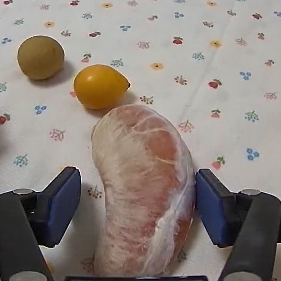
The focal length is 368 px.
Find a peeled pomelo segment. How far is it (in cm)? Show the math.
Pixel: (145, 190)
Edge pixels: (104, 190), (195, 189)
Apparent size = sqrt((195 - 104)^2 + (190 - 189)^2) = 91 px
True size: about 3.3 cm
Depth = focal length * true size / apparent size = 368 * 3.3 / 91 = 13.3 cm
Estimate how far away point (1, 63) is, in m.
0.229
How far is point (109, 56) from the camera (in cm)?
23.5
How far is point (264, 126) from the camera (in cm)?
19.5
